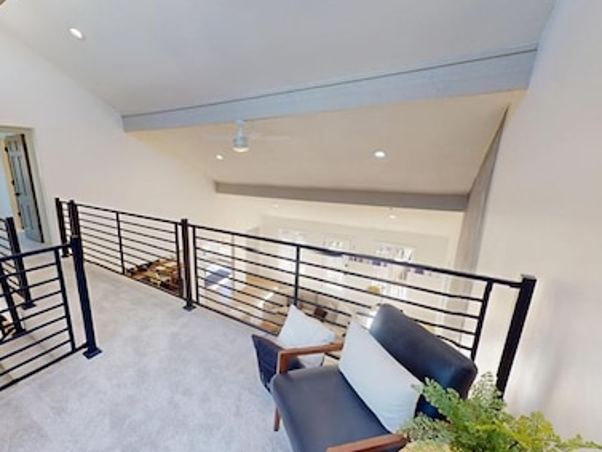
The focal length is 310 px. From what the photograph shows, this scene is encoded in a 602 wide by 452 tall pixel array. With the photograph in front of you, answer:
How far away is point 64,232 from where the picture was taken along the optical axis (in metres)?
3.87

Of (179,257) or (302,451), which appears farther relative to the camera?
(179,257)

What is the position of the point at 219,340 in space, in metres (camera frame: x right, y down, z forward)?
(-0.70, 0.93, 2.44)

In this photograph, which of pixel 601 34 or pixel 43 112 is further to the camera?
pixel 43 112

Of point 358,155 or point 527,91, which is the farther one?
point 358,155

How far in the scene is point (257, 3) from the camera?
229cm

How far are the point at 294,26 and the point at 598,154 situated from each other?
205 centimetres

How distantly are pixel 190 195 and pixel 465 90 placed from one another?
5.20 meters

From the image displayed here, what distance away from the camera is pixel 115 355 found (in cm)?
212

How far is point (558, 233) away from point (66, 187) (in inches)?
204

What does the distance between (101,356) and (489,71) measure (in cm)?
355

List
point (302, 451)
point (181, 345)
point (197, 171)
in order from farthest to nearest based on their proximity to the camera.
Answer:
point (197, 171) → point (181, 345) → point (302, 451)

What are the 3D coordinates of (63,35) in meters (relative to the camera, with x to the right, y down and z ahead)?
(-2.63, -2.07, 3.00)

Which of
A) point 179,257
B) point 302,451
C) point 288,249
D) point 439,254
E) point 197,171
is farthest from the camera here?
point 288,249

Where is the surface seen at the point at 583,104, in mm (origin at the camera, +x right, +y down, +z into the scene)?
(1168, -521, 1582)

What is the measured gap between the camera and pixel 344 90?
3.08m

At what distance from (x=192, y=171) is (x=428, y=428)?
244 inches

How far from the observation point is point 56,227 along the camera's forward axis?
13.0ft

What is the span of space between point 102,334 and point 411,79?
3347 mm

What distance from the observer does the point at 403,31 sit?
95.4 inches

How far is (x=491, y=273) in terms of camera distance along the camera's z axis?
9.32 ft

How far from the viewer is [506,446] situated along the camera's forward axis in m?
0.85

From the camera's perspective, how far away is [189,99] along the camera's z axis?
12.6 ft
